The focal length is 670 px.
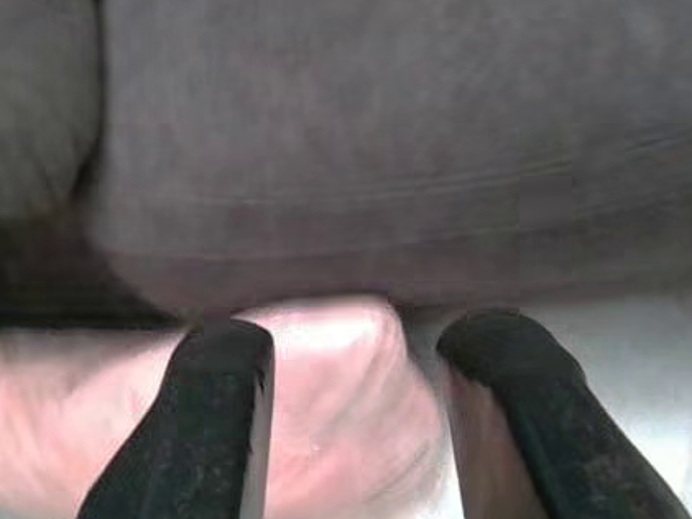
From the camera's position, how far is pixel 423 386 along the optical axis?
1.697ft

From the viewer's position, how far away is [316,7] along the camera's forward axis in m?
0.36

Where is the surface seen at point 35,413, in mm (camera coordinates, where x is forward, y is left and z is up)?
(463, 224, -110)

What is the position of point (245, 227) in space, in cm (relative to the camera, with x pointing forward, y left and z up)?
(38.3, 5.8, 1.8)

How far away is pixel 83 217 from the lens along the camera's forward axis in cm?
38.4

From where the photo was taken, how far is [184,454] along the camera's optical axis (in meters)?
0.06

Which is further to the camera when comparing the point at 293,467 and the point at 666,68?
the point at 293,467

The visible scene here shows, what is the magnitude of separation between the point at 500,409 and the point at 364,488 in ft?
1.48

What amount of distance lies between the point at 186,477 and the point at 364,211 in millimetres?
320

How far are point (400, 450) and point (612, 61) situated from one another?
1.002ft

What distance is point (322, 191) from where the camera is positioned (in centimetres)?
36.8

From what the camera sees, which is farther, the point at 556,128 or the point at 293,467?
the point at 293,467

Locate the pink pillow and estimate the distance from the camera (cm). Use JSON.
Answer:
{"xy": [112, 414], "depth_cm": 45.2}

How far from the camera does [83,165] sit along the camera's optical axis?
377 millimetres

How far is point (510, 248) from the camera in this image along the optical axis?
0.41 metres

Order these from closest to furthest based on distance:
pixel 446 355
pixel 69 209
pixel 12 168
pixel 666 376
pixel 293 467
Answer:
pixel 446 355, pixel 12 168, pixel 69 209, pixel 293 467, pixel 666 376

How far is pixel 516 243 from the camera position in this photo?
40.2 cm

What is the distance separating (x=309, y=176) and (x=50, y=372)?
0.26m
